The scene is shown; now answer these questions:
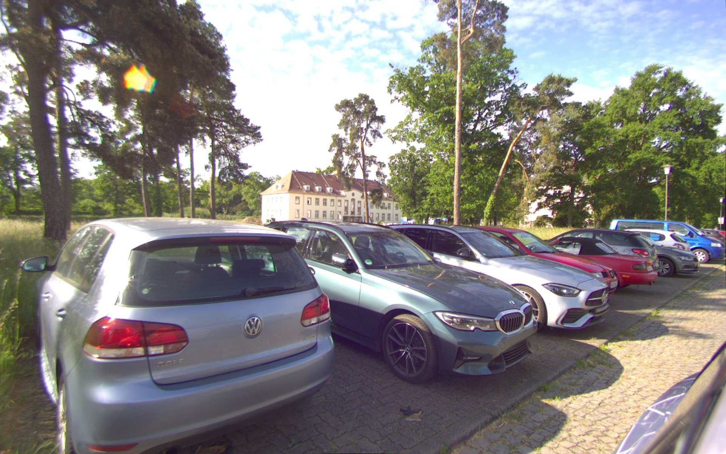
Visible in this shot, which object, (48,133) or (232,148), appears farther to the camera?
(232,148)

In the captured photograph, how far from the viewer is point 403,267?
4.27 meters

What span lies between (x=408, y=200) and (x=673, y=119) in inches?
1707

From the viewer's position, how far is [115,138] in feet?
33.1

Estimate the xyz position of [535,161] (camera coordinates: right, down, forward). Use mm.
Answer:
(22765, -7574, 48080)

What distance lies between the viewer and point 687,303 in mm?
7751

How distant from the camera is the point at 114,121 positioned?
1020 centimetres

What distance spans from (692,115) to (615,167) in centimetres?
1161

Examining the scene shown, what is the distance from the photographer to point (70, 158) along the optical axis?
30.6ft

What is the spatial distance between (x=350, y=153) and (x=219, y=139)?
20480 mm

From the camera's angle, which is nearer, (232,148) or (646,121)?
(232,148)

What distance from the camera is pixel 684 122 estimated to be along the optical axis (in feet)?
188

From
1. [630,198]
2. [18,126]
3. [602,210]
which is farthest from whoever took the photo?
[602,210]

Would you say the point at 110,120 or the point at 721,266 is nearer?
the point at 110,120

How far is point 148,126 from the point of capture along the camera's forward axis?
7169 millimetres

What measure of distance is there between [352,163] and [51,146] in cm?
5311

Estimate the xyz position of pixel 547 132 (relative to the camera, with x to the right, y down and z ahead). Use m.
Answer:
(22.65, -10.37, 44.94)

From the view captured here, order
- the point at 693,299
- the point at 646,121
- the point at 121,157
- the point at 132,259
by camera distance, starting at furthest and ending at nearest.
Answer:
the point at 646,121 → the point at 693,299 → the point at 121,157 → the point at 132,259

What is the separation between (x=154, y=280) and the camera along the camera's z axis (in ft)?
13.6

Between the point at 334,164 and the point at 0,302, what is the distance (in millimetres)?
56258

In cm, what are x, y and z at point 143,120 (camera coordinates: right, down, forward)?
(-419, -192, 734)

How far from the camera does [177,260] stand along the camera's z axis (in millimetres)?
2431

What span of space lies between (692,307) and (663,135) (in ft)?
221
